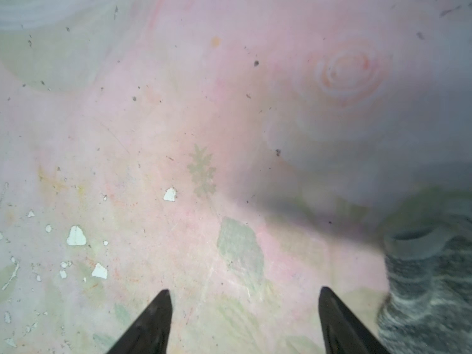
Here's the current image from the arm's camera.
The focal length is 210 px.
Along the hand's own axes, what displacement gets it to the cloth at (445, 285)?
Right by 11.5 cm, down by 2.0 cm, forward by 2.1 cm
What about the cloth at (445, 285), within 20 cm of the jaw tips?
Yes
